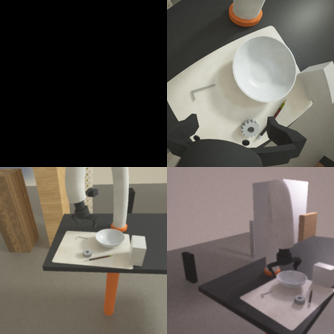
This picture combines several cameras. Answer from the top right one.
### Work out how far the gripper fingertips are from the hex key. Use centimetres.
It measures 13.3 cm.

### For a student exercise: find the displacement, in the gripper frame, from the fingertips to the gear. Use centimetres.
It needs 3.2 cm right, 8.8 cm down and 9.0 cm forward.

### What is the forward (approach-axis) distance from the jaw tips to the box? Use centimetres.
I'd say 7.9 cm.

